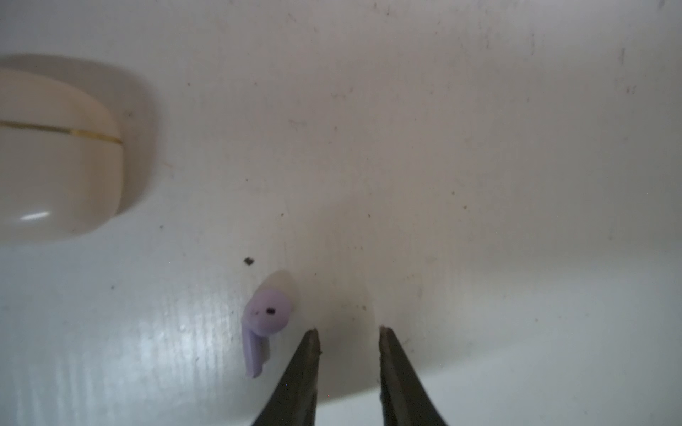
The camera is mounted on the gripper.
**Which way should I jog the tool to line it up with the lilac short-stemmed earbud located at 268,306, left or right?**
Left

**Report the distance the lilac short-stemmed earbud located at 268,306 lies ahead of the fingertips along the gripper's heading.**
0.6 cm

